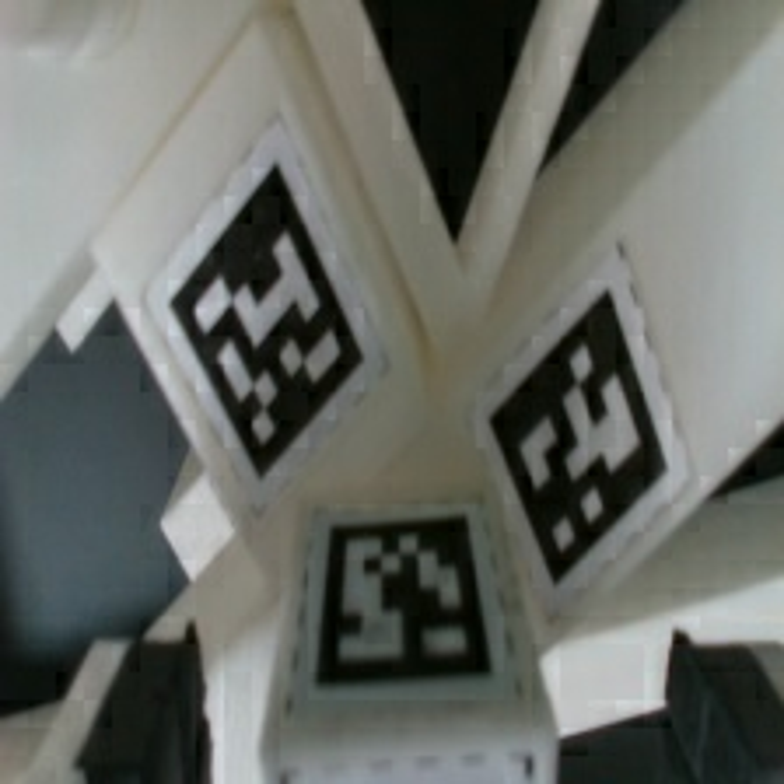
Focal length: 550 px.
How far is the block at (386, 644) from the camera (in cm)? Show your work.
True span ≈ 3.0 cm
Edge pixels: (281, 644), (530, 644)
Span in the image = 530 - 281 = 249 px
Depth = focal length × true span / span in the image = 550 × 3.0 / 249 = 6.6 cm
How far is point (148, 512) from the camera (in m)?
0.200
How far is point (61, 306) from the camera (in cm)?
9.1
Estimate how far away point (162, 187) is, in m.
0.078
